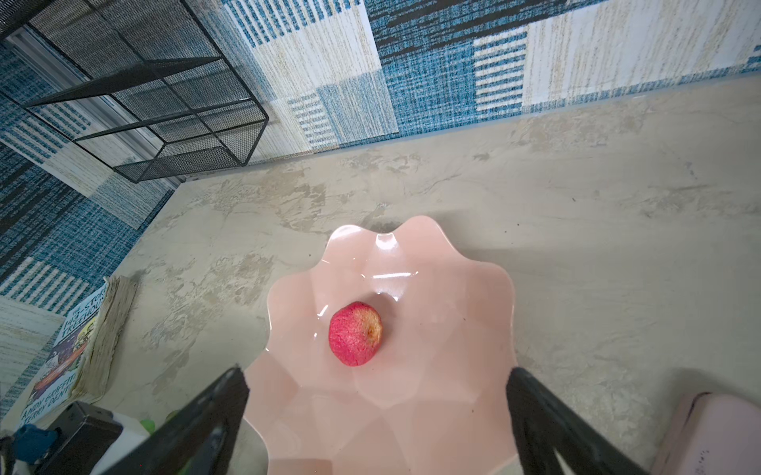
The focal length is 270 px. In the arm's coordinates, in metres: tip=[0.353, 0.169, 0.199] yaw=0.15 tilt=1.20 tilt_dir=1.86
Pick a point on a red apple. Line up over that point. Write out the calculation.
Red apple: pixel (355, 332)
Going straight down, the gripper lands at: (441, 436)
Gap right in the picture ≈ -0.063 m
Gap up in the picture ≈ 0.074 m
Picture right, in the arm's axes = (cos(yaw), sin(yaw)) = (cos(0.15), sin(0.15)) = (0.989, 0.149)
Picture up, in the arm's axes = (-sin(yaw), cos(yaw)) = (-0.149, 0.989)
Move = gap right * picture right + gap up * picture up = -0.063 * (0.989, 0.149) + 0.074 * (-0.149, 0.989) = (-0.073, 0.064) m
Goal = tip + move = (0.353, 0.169) + (-0.073, 0.064) = (0.280, 0.233) m
Length of the move = sqrt((-0.073)^2 + 0.064^2) = 0.097 m
Already lined up (within 0.02 m)? 0.097 >= 0.02, so no
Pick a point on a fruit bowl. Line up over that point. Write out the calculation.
Fruit bowl: pixel (410, 413)
Going straight down, the gripper lands at: (441, 436)
Gap right in the picture ≈ -0.027 m
Gap up in the picture ≈ 0.018 m
Picture right, in the arm's axes = (cos(yaw), sin(yaw)) = (cos(0.15), sin(0.15)) = (0.989, 0.149)
Picture up, in the arm's axes = (-sin(yaw), cos(yaw)) = (-0.149, 0.989)
Move = gap right * picture right + gap up * picture up = -0.027 * (0.989, 0.149) + 0.018 * (-0.149, 0.989) = (-0.029, 0.014) m
Goal = tip + move = (0.353, 0.169) + (-0.029, 0.014) = (0.324, 0.183) m
Length of the move = sqrt((-0.029)^2 + 0.014^2) = 0.032 m
Already lined up (within 0.02 m)? 0.032 >= 0.02, so no
